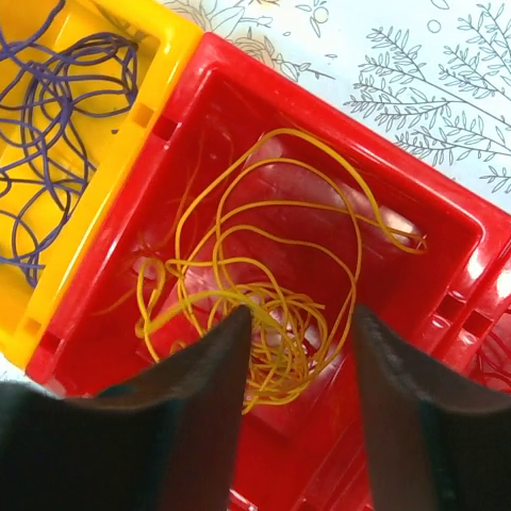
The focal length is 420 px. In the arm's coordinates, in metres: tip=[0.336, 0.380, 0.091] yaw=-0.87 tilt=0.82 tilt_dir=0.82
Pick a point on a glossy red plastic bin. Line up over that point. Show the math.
Glossy red plastic bin: pixel (301, 460)
Going straight down, the gripper lands at: (320, 290)
Offset right in the picture ≈ -0.003 m
Offset up in the picture ≈ -0.067 m
Picture right, in the arm's axes = (cos(yaw), sin(yaw)) = (cos(-0.87), sin(-0.87)) = (0.645, -0.764)
Picture up, in the arm's axes = (-sin(yaw), cos(yaw)) = (0.764, 0.645)
Move = offset right × picture right + offset up × picture up = -0.003 × (0.645, -0.764) + (-0.067) × (0.764, 0.645) = (-0.053, -0.041) m
Goal = tip + move = (0.336, 0.380) + (-0.053, -0.041) = (0.283, 0.339) m
Distance to move = √((-0.053)² + (-0.041)²) = 0.067 m
Lined up already (within 0.02 m)? 0.067 ≥ 0.02, so no
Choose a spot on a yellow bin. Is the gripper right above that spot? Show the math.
Yellow bin: pixel (9, 313)
Going straight down, the gripper lands at: (320, 290)
Offset right in the picture ≈ -0.153 m
Offset up in the picture ≈ -0.011 m
Picture right, in the arm's axes = (cos(yaw), sin(yaw)) = (cos(-0.87), sin(-0.87)) = (0.645, -0.764)
Picture up, in the arm's axes = (-sin(yaw), cos(yaw)) = (0.764, 0.645)
Move = offset right × picture right + offset up × picture up = -0.153 × (0.645, -0.764) + (-0.011) × (0.764, 0.645) = (-0.107, 0.110) m
Goal = tip + move = (0.336, 0.380) + (-0.107, 0.110) = (0.229, 0.490) m
Distance to move = √((-0.107)² + 0.110²) = 0.153 m
Lined up (within 0.02 m)? 0.153 ≥ 0.02, so no
